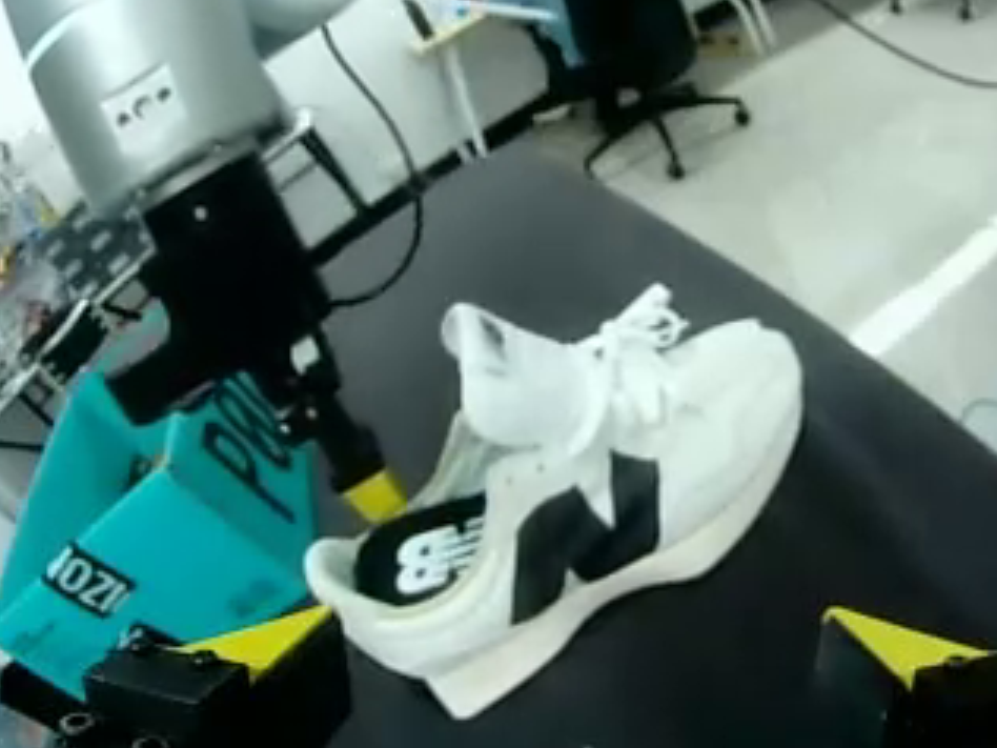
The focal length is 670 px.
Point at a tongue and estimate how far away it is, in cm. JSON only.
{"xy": [515, 377], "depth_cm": 29.3}
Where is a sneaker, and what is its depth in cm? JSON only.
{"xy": [607, 459], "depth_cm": 32.4}
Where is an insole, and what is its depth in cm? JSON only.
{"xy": [411, 560], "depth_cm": 32.4}
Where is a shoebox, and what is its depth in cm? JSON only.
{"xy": [175, 528], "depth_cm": 37.9}
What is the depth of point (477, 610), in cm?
30.1
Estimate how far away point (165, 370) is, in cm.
23.5
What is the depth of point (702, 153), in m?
2.315
